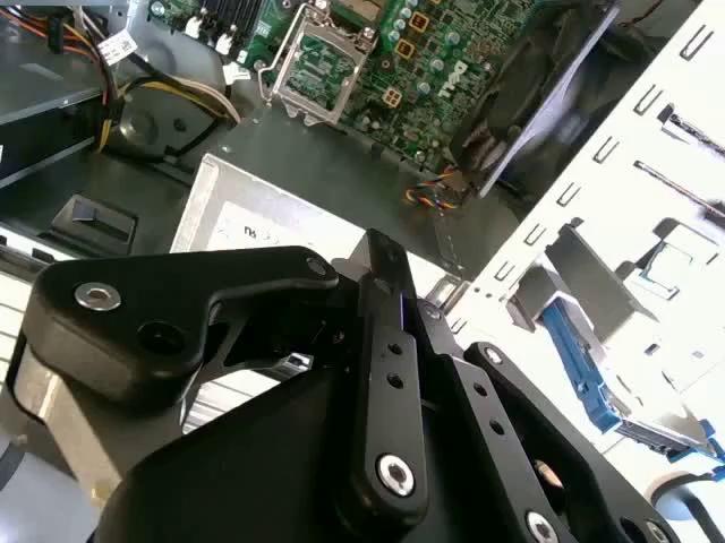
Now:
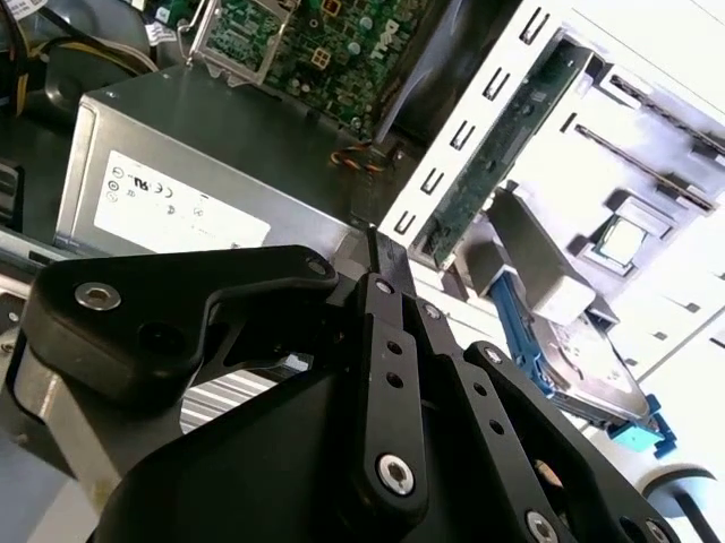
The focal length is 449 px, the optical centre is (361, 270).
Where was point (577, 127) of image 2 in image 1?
[635, 162]
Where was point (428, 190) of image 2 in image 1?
[530, 243]
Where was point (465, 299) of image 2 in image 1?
[532, 329]
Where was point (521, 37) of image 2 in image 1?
[635, 110]
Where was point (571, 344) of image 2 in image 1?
[629, 372]
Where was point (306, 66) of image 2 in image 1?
[377, 104]
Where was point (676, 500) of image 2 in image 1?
[686, 504]
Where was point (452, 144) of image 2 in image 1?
[558, 202]
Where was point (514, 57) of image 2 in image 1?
[626, 127]
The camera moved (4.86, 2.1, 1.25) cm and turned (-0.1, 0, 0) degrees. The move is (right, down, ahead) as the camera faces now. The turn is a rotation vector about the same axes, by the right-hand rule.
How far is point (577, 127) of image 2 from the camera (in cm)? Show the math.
In image 1: (635, 162)
Lens distortion: small
Without the rotation = (635, 162) rotated by (0.1, 0, 0) degrees = (635, 161)
Disparity in x = 635 - 577 = 58 px
Pixels from centre = 635 - 361 = 274 px
Depth = (focal length * move right - pixels from centre * move ahead) / disparity = (449 * 4.86 - 274 * 1.25) / 58 = (2182.14 - 342.5) / 58 = 1839.64 / 58 = 31.7 cm
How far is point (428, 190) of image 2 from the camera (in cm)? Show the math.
In image 1: (530, 243)
Lens distortion: small
Without the rotation = (530, 243) rotated by (0.1, 0, 0) degrees = (530, 242)
Disparity in x = 530 - 428 = 102 px
Pixels from centre = 530 - 361 = 169 px
Depth = (focal length * move right - pixels from centre * move ahead) / disparity = (449 * 4.86 - 169 * 1.25) / 102 = (2182.14 - 211.25) / 102 = 1970.89 / 102 = 19.3 cm
